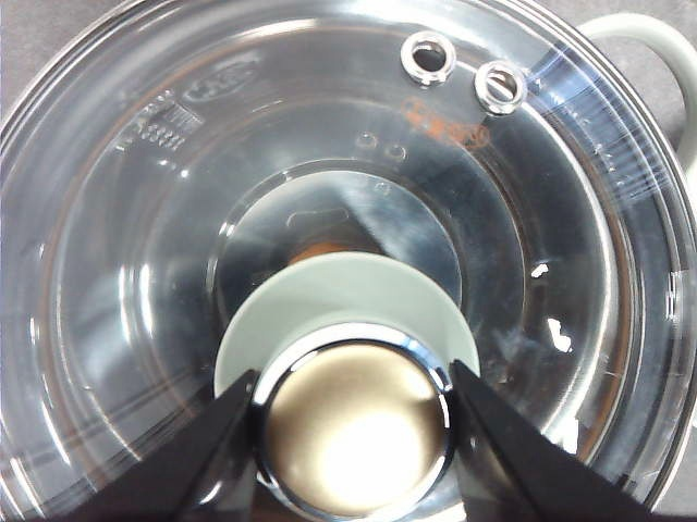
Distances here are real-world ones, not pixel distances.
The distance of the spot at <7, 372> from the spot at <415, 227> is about 18.1cm.
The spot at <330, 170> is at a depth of 25.0cm.
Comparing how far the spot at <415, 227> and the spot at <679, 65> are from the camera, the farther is the spot at <415, 227>.
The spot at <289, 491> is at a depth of 9.3cm.
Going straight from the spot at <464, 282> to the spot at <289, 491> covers 18.3cm.
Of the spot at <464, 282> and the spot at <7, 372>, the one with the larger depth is the spot at <464, 282>.
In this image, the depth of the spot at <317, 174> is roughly 25.1cm.
